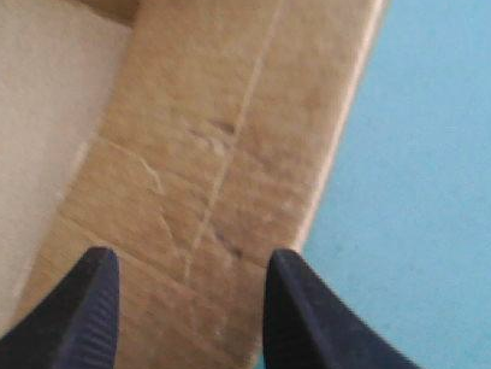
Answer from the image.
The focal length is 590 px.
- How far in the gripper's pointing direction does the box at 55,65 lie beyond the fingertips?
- 16.2 centimetres
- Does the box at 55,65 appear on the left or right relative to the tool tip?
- Left
